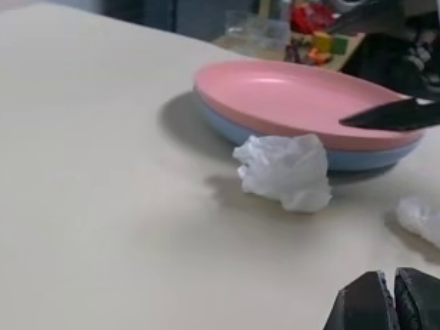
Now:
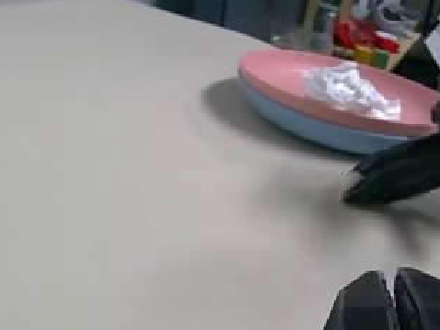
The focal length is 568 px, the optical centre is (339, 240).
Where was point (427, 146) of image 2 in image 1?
moved
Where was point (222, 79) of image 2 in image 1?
[178, 94]
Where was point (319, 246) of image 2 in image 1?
[289, 283]
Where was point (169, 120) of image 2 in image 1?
[125, 151]
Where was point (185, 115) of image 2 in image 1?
[141, 142]
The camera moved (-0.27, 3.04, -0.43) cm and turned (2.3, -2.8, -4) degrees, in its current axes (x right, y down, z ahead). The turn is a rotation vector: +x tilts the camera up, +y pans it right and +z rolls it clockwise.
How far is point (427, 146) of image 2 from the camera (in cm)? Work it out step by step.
In image 1: it moved, so can't triangulate
Depth by eye ≈ 34.1 cm
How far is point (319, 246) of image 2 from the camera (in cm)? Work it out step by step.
In image 1: (289, 283)
Lens distortion: small
With the camera's turn undone = (289, 283) rotated by (-2.3, 2.8, 4) degrees = (313, 303)
Disparity in y = 303 − 246 = 57 px
Pixels from centre = 303 − 240 = 63 px
Depth = (focal length × move down − pixels from centre × move ahead) / disparity = (568 × 3.04 − 63 × (-0.43)) / 57 = (1726.72 − (-27.09)) / 57 = 1753.81 / 57 = 30.8 cm
